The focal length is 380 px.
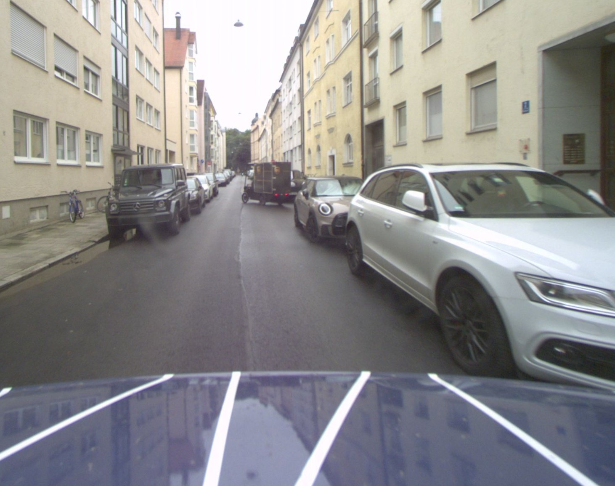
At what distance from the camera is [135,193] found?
992cm

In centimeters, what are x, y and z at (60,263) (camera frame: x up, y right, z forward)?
(-45, -497, 708)

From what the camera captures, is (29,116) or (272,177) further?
(272,177)

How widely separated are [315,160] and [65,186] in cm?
2181

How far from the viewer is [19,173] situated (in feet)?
27.9

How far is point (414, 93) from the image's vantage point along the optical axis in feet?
43.0

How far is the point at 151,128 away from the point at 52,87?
12533 mm

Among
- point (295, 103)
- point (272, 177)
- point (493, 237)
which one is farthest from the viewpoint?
point (295, 103)

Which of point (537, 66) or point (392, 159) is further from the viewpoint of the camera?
point (392, 159)

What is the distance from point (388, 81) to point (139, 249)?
11.6m

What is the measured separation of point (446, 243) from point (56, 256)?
7.75 meters

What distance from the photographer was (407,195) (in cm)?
468

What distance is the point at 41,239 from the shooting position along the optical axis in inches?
354

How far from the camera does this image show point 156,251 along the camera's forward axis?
832 cm

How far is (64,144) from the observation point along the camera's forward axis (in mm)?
11045

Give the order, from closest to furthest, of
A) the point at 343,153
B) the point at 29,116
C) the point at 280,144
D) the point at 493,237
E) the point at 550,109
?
the point at 493,237
the point at 550,109
the point at 29,116
the point at 343,153
the point at 280,144

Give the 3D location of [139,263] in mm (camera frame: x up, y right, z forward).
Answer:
(-428, -3309, 7179)

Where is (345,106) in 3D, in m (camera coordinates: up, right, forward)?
(7.74, 2.01, 21.53)

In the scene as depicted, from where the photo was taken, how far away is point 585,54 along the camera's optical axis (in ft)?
25.3

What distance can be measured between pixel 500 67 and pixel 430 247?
7.29 m

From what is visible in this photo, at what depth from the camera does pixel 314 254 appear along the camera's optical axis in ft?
26.1

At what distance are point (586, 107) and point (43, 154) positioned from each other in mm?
12957

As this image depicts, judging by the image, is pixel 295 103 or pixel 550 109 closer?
pixel 550 109
